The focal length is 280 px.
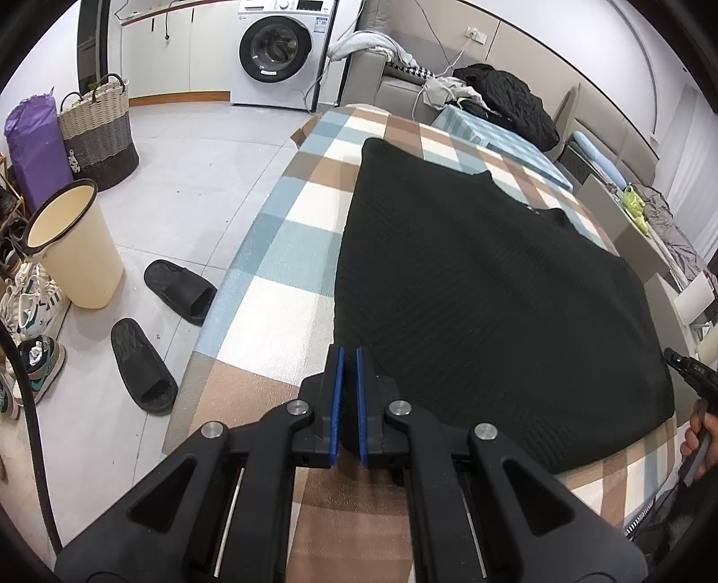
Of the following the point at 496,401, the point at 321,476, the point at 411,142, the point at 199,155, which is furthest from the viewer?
the point at 199,155

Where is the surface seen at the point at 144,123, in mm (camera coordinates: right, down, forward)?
(-1558, -1200, 1356)

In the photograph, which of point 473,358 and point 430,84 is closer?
point 473,358

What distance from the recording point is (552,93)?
173.7cm

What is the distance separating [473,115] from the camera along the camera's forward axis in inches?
50.00

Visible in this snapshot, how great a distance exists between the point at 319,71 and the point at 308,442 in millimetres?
2021

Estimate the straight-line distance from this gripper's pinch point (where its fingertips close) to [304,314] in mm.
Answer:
67

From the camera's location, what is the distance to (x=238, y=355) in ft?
0.520

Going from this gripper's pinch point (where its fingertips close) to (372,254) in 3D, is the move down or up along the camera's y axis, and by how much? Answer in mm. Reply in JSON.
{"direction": "up", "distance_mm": 57}

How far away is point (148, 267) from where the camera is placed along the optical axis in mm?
705

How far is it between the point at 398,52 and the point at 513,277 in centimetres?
177.1

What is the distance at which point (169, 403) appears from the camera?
507mm

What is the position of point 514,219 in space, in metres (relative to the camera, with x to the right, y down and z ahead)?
(0.207, -0.081, 0.305)

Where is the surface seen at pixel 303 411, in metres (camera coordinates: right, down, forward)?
(-0.015, 0.039, 0.077)

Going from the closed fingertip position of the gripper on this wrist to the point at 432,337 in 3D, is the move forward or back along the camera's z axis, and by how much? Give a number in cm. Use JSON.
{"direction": "forward", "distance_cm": 4.4}

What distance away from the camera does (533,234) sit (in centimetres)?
29.8

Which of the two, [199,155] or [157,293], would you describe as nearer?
[157,293]

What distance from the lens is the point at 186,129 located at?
1.329m

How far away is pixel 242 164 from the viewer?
116.5 centimetres

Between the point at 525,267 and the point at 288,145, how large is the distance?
1419 mm

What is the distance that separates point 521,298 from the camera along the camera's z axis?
0.728 feet

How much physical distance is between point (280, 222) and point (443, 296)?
0.153 metres

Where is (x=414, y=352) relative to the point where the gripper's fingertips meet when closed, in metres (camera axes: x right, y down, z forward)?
(0.039, 0.008, 0.034)

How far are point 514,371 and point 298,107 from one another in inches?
80.88

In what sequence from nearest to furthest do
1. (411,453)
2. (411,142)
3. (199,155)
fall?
(411,453) < (411,142) < (199,155)

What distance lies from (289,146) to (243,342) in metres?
1.439

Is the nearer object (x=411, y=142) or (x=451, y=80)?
(x=411, y=142)
